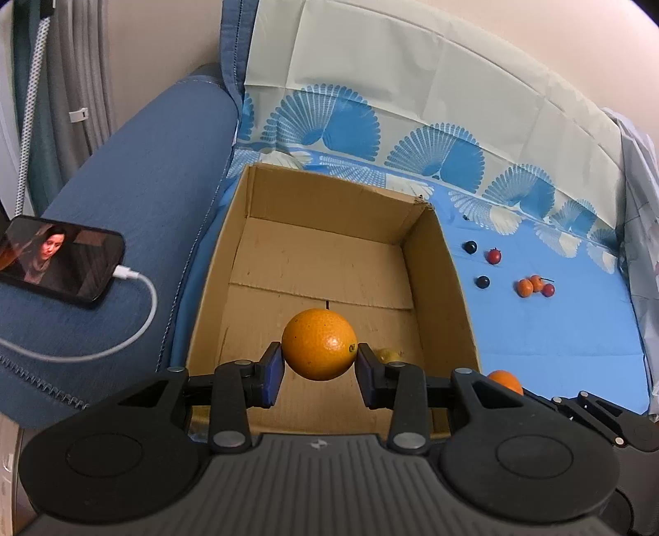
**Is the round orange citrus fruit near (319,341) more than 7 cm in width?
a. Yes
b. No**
b. No

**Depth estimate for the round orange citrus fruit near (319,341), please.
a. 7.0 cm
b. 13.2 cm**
b. 13.2 cm

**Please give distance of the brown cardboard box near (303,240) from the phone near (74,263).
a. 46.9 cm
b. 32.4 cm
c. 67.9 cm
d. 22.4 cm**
b. 32.4 cm

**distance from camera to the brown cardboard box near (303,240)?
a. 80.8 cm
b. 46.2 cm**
b. 46.2 cm

